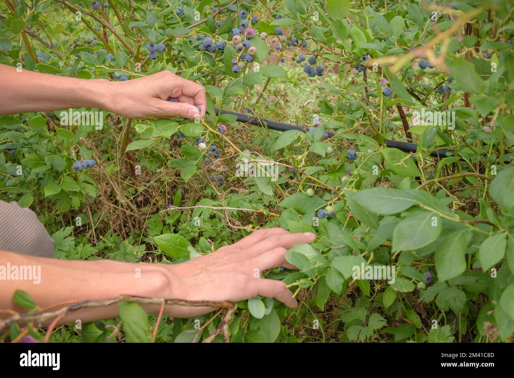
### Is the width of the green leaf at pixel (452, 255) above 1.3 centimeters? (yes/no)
Yes

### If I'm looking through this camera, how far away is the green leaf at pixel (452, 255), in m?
Approximately 0.63 meters

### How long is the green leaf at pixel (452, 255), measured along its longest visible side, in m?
Approximately 0.05 meters

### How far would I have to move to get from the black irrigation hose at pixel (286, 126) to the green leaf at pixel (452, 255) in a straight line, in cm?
Approximately 52 centimeters

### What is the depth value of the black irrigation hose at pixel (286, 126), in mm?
Approximately 1109 millimeters

